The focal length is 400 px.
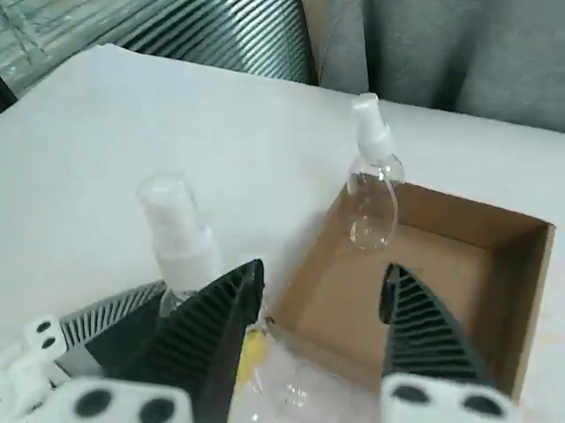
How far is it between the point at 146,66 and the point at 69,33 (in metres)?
0.193

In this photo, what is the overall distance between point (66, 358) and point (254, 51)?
105.8 cm

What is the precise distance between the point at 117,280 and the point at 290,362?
182mm

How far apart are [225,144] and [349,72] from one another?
187mm

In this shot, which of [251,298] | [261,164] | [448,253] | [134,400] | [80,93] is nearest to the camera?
[134,400]

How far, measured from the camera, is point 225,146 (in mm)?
471

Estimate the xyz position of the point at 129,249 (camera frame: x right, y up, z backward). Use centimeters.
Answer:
(-15.8, -3.8, -39.2)

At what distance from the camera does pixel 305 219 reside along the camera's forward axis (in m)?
0.384

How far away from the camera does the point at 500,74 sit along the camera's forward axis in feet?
1.318

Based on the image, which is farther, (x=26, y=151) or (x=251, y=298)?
(x=26, y=151)

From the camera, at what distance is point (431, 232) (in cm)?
35.0

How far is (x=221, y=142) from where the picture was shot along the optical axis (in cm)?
47.7

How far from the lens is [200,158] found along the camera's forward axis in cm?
46.4

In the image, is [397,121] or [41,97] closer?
[397,121]

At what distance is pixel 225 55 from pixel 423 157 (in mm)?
754

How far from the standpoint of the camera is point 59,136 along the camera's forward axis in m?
0.535

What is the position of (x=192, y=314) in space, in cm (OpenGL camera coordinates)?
(-2.5, -2.6, -10.1)

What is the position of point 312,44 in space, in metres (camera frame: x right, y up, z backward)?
(0.064, 0.471, -1.122)

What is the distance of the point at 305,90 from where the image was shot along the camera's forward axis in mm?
515

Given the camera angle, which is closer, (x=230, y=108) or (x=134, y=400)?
(x=134, y=400)

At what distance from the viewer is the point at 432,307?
0.106 metres

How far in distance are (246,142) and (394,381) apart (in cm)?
41.5

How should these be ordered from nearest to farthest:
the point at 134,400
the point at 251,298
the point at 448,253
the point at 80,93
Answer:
the point at 134,400, the point at 251,298, the point at 448,253, the point at 80,93
